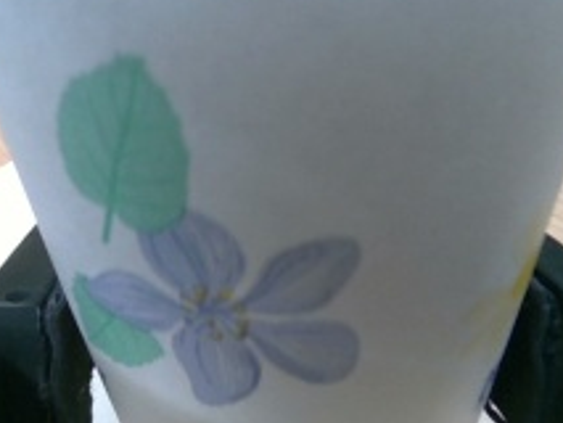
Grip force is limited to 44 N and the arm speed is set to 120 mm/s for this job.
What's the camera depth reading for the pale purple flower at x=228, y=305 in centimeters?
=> approximately 5.2 cm
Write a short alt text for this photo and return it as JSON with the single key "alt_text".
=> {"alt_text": "Close-up of a white, cup-like object decorated with a pale purple flower and green leaves, between black gripper jaws."}
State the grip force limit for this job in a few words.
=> 44 N
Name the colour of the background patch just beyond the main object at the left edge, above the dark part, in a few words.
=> Mostly bright white
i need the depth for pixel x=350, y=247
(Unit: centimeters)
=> approximately 4.8 cm
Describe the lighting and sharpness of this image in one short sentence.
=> The main object is dimly lit and the image is slightly soft, with brighter patches behind it.
